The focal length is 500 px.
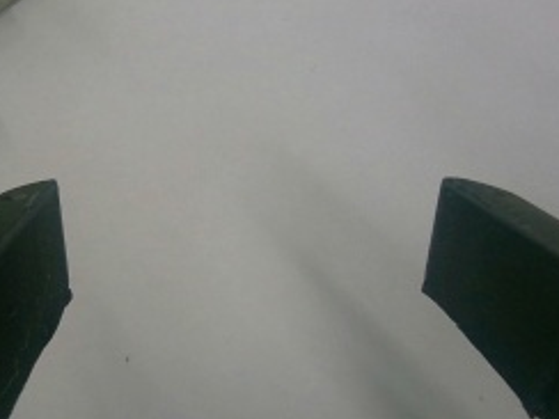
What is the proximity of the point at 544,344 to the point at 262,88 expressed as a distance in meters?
0.16

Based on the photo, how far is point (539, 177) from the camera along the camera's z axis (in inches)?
6.84

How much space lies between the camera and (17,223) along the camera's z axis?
0.252 feet

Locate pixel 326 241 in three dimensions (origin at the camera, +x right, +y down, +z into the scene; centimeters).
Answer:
(1.6, 1.1, 17.7)

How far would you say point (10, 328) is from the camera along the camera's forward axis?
0.07 m

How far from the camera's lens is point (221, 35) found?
0.772ft

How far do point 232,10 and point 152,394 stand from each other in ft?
0.59

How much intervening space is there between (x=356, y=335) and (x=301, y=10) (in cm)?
14.9

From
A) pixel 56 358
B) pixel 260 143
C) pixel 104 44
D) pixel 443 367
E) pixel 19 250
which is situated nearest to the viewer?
pixel 19 250

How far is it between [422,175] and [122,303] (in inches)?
4.65

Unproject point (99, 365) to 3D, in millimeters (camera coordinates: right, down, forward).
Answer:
(-65, 56, 171)

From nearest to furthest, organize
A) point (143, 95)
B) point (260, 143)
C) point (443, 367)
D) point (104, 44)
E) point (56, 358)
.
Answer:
point (443, 367), point (56, 358), point (260, 143), point (143, 95), point (104, 44)

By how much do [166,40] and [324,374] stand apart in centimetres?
17.5

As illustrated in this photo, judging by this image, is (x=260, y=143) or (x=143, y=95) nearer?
(x=260, y=143)

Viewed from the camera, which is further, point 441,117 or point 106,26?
point 106,26

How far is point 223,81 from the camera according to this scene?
221 millimetres

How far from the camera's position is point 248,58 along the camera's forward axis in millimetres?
225

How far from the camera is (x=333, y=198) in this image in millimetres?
185

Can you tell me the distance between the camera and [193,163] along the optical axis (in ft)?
0.67

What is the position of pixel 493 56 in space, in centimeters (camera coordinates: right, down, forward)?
(7.9, -5.7, 19.9)

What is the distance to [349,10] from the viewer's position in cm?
22.5

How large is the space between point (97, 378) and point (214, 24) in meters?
0.17

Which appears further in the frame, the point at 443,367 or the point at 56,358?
the point at 56,358
